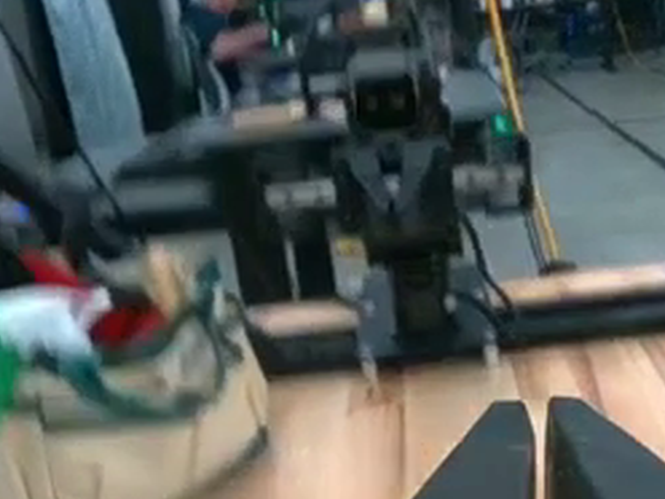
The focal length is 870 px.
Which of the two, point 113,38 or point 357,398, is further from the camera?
point 113,38

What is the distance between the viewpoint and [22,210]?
772 millimetres

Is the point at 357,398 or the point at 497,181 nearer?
the point at 497,181

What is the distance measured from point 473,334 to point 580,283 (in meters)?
0.180

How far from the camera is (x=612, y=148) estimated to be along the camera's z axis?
204.40 inches

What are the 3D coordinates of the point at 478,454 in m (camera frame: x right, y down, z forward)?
(0.015, 0.020, 0.084)

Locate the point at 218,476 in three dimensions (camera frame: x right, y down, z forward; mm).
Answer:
(-78, 161, 626)

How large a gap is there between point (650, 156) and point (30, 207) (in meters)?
4.642

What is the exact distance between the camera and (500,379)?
709mm

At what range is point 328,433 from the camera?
673mm

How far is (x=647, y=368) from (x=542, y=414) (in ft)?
0.450

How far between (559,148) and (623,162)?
61.4 centimetres

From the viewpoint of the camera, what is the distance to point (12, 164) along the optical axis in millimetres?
744

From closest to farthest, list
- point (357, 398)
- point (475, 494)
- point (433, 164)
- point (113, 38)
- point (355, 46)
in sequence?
point (475, 494) → point (433, 164) → point (355, 46) → point (357, 398) → point (113, 38)

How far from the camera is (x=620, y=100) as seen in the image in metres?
6.526

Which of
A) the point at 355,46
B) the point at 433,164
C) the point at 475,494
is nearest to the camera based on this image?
the point at 475,494

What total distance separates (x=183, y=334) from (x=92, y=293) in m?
0.062

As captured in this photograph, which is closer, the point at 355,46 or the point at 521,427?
the point at 521,427

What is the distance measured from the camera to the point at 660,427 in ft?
1.953

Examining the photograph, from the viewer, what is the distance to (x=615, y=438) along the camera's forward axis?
3.44 inches

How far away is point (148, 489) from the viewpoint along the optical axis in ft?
1.865

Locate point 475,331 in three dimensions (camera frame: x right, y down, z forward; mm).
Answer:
(126, 72, 749)

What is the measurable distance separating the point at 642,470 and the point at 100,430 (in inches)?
19.34
